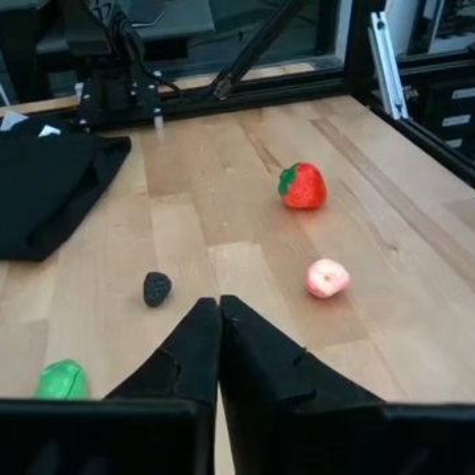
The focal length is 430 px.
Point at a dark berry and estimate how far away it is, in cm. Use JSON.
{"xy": [156, 283], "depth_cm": 34.3}
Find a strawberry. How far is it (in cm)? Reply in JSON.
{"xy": [302, 190], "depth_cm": 40.9}
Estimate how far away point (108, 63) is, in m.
0.592
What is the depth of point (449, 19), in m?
3.020
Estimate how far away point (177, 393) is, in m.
0.060
